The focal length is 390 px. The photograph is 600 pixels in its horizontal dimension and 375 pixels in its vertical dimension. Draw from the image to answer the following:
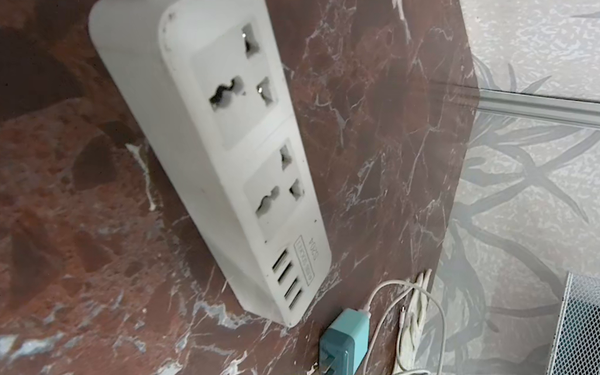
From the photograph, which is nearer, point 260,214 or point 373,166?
point 260,214

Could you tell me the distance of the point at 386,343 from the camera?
0.49 meters

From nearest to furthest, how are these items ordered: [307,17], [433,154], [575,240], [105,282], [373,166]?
[105,282] < [307,17] < [373,166] < [433,154] < [575,240]

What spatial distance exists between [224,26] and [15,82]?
0.195ft

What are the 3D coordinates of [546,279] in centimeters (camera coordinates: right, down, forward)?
(44.9, 15.6, 64.8)

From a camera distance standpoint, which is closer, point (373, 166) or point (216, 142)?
point (216, 142)

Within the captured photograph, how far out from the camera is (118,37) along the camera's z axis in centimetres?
12.9

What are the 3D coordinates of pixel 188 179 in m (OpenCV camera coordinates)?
(-0.041, -0.002, 0.162)

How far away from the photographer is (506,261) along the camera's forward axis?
2.254 ft

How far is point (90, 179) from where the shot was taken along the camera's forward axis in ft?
0.48

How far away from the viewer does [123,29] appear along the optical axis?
12.8cm

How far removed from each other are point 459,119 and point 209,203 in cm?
51.0

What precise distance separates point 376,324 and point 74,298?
1.138 ft

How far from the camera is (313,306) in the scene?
0.983 ft

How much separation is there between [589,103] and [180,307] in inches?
30.05

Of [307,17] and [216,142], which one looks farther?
[307,17]

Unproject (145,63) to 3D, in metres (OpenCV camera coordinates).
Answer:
(-0.045, -0.035, 0.129)

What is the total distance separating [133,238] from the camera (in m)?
0.16

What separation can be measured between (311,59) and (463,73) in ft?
1.27

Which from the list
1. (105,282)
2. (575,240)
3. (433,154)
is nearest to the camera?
(105,282)

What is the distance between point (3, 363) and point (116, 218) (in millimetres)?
51

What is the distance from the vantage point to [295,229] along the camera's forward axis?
0.20m

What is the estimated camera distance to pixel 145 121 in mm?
150
